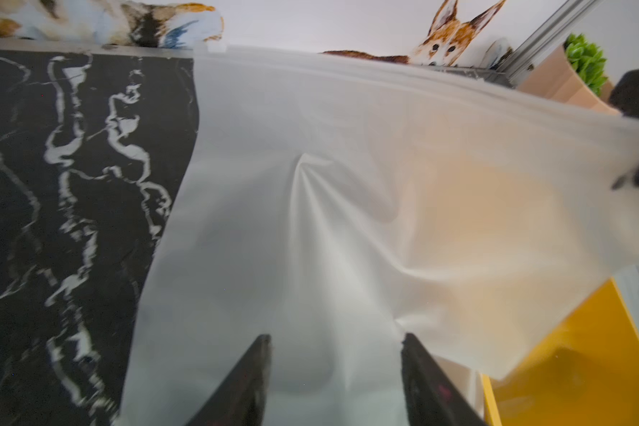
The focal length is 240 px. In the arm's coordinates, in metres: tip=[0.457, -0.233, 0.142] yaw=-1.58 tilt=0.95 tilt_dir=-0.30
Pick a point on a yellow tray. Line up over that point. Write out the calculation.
Yellow tray: pixel (583, 384)
Where the gripper would land: (285, 337)
Error right in the image ≈ 0.350 m
Error up in the image ≈ -0.052 m
Image right, in the arm's axes = (cos(yaw), sin(yaw)) = (cos(-1.58), sin(-1.58)) = (-0.009, -1.000)
Image up, in the arm's axes = (-sin(yaw), cos(yaw)) = (1.000, -0.009)
Move = error right × image right + error up × image up = 0.350 × (-0.009, -1.000) + (-0.052) × (1.000, -0.009) = (-0.055, -0.350) m
Target = tip + move = (0.457, -0.233) + (-0.055, -0.350) = (0.402, -0.583) m
Distance to move = √((-0.055)² + (-0.350)²) = 0.354 m
Lined up to begin with (within 0.02 m)? 0.354 ≥ 0.02, so no
